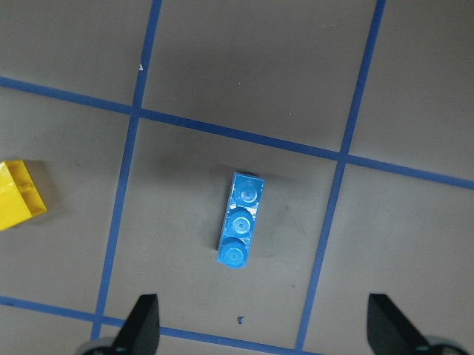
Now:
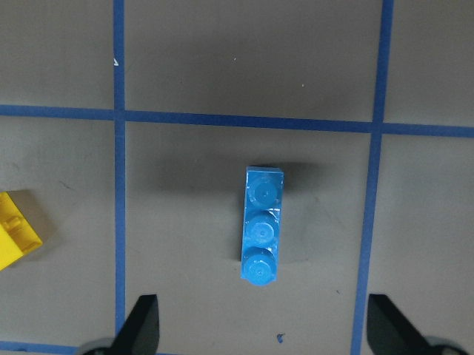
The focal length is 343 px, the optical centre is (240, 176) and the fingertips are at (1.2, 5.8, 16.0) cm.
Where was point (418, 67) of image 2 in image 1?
[380, 115]
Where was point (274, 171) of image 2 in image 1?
[257, 178]
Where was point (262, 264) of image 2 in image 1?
[237, 251]
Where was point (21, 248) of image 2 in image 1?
[30, 210]
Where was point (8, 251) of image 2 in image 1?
[18, 211]
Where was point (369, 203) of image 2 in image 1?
[328, 216]
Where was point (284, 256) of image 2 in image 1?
[253, 250]
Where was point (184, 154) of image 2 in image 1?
[184, 153]
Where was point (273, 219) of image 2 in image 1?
[251, 216]
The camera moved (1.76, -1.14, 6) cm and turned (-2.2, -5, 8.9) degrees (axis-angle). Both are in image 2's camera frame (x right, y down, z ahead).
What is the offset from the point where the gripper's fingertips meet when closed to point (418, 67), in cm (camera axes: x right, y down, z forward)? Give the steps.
Match in image 1: (380, 115)
Lens distortion: small, but the point shifts too little to triangulate reliably
Depth ≈ 28.2 cm
Right of the camera = (x - centre x) · depth / focal length = (418 - 240) · 28.2 / 343 = 14.6 cm
Down from the camera = (y - centre y) · depth / focal length = (67 - 176) · 28.2 / 343 = -9.0 cm
Offset = (right, down, depth) - fingertips = (14.6, -9.0, 28.2) - (1.2, 5.8, 16.0) = (13.4, -14.8, 12.2) cm
Between the fingers? no
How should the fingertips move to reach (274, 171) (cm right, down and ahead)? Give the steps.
Match in image 1: (257, 178)
Lens distortion: small
With the camera's turn undone = (257, 178) rotated by (2.2, 5, -8.9) degrees = (286, 160)
Shift in x = 286 - 274 = 12 px
Pixels from centre = 286 - 240 = 46 px
Depth = (focal length · move right - pixels from centre · move ahead) / shift = (343 · 1.76 - 46 · 6) / 12 = (603.68 - 276) / 12 = 327.68 / 12 = 27.3 cm
Right of the camera = (x - centre x) · depth / focal length = (274 - 240) · 27.3 / 343 = 2.7 cm
Down from the camera = (y - centre y) · depth / focal length = (171 - 176) · 27.3 / 343 = -0.4 cm
Offset = (right, down, depth) - fingertips = (2.7, -0.4, 27.3) - (1.2, 5.8, 16.0) = (1.5, -6.2, 11.3) cm
Between the fingers? no
